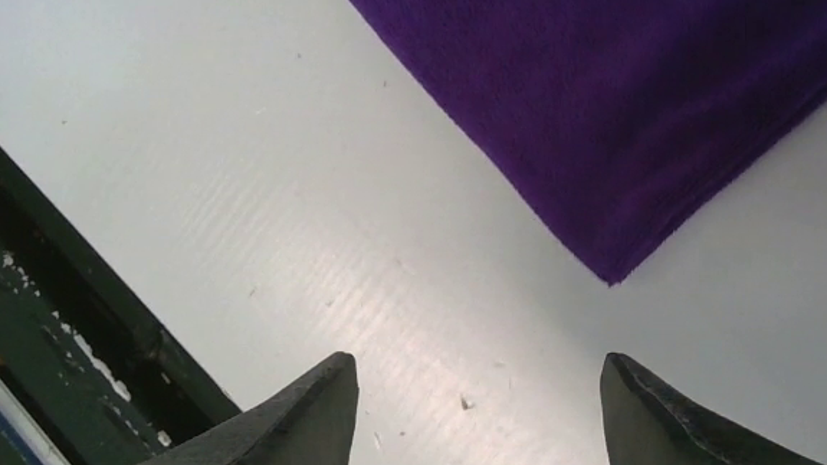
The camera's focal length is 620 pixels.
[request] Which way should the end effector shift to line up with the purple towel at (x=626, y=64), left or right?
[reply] right
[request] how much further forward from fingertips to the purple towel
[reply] roughly 93 mm
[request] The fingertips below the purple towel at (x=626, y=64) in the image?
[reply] yes
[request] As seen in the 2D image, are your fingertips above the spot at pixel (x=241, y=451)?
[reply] yes
